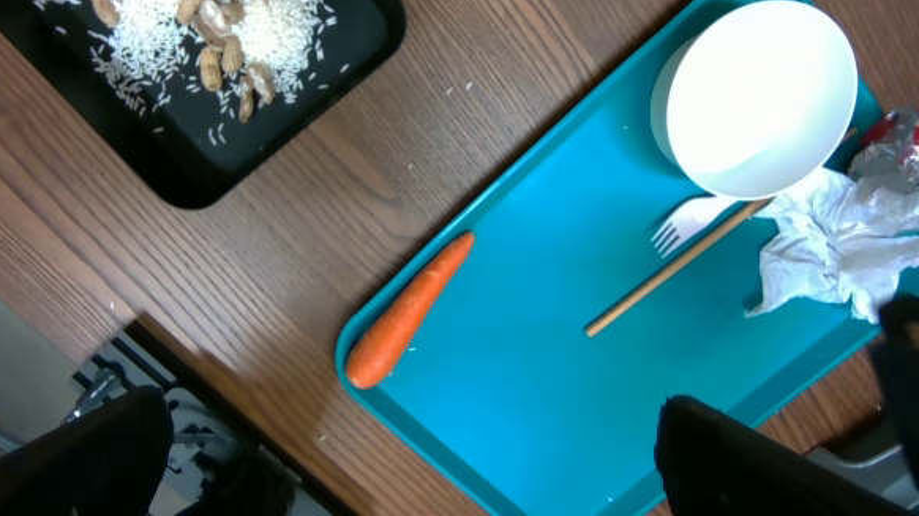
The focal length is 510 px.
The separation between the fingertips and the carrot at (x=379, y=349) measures 0.269 meters.
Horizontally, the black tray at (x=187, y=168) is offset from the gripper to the left.
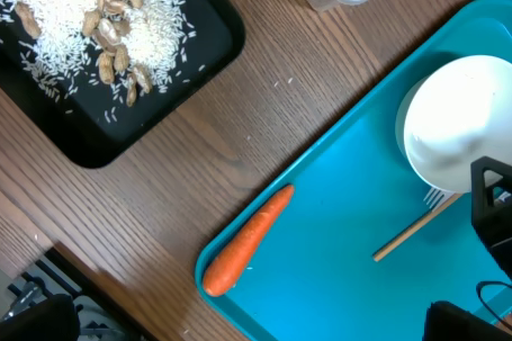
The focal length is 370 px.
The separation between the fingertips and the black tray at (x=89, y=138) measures 0.300 meters.
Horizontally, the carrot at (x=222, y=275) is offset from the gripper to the left.
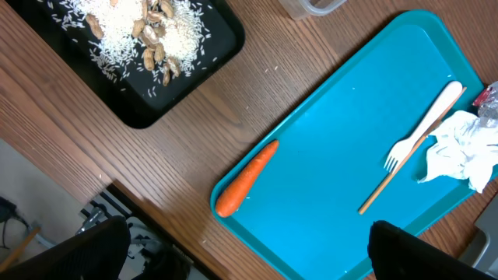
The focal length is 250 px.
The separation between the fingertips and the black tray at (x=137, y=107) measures 0.300 meters.
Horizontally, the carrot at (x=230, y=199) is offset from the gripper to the left.
